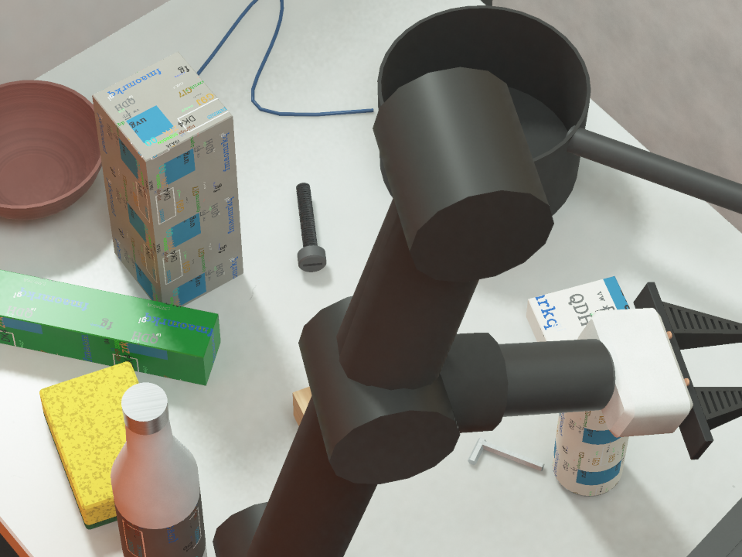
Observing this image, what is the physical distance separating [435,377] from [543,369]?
3.27 inches

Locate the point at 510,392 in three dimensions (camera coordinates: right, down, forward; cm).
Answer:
(8.2, 6.7, 138.1)

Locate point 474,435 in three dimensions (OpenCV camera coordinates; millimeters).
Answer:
(79, 120, 1786)

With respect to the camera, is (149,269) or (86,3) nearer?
(149,269)

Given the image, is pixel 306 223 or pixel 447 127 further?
pixel 306 223

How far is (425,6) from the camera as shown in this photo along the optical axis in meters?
2.037

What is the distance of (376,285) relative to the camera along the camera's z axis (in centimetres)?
128.4

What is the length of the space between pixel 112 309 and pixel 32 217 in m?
0.119

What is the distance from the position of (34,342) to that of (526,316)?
0.386 metres

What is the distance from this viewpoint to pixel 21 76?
2.228 meters

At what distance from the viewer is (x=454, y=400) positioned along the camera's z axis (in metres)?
1.359

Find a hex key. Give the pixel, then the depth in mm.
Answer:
[502,452], 1770 mm

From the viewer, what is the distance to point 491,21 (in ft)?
6.302

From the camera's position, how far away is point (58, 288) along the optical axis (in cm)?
181.3

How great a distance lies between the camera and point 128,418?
1.525 m

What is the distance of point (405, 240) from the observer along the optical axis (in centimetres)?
124.8

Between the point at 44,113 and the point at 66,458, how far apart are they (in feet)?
1.109

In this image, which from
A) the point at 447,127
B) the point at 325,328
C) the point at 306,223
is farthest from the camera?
the point at 306,223
